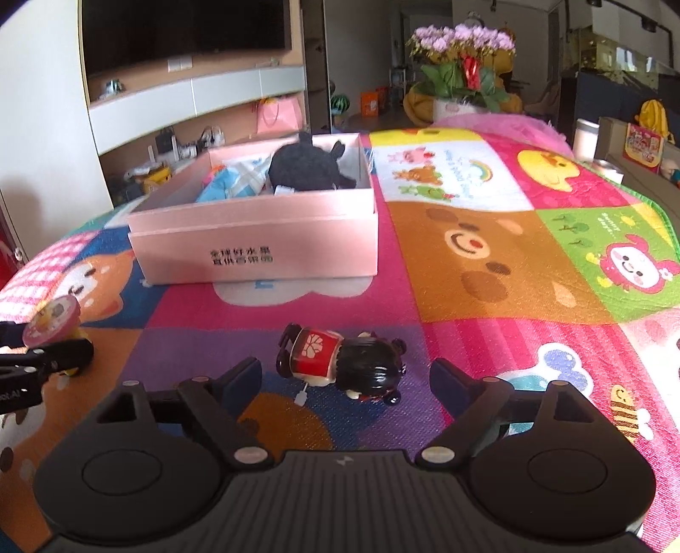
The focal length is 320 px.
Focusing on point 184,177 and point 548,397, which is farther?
point 184,177

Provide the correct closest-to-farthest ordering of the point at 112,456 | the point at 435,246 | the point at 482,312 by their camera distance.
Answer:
the point at 112,456 → the point at 482,312 → the point at 435,246

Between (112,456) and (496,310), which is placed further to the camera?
(496,310)

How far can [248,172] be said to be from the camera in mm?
284

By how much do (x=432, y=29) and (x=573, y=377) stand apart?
4.368 feet

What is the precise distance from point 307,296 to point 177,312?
0.332ft

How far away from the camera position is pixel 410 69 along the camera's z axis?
4607mm

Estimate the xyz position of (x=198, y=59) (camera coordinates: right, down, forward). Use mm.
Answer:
(-807, -1246, 1272)

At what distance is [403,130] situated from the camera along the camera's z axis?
0.528 m

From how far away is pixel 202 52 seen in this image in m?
1.229

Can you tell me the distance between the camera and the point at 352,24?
297.2cm

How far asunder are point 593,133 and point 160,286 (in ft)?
3.065

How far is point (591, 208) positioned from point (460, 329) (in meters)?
0.335

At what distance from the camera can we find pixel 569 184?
1.213 ft

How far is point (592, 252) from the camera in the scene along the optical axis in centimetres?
28.1

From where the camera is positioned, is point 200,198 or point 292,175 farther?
point 292,175

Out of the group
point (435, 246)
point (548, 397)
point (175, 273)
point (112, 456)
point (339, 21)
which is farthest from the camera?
point (339, 21)

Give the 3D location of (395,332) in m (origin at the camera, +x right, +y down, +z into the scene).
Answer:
(0.031, 0.029, 0.193)

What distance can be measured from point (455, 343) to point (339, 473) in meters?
0.147

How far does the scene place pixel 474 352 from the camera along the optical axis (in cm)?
17.5

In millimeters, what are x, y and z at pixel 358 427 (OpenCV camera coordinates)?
(6, 69, 144)

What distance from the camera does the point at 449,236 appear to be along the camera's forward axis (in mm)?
282

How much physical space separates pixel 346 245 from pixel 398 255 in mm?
59
